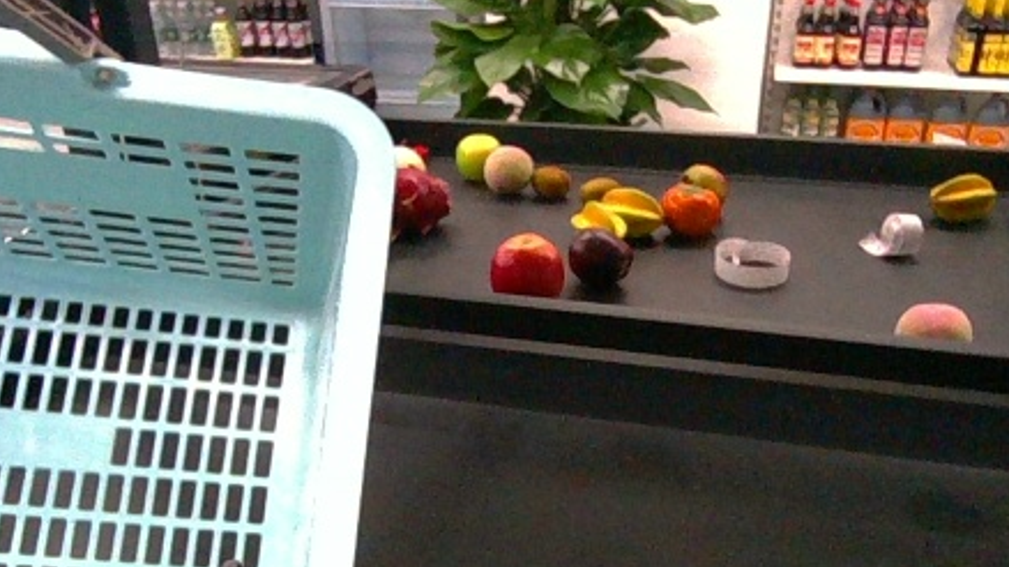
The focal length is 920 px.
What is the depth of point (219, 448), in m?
0.54
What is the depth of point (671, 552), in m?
0.76
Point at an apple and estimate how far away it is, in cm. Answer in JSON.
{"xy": [528, 261], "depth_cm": 115.5}
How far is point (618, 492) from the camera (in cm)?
83.2
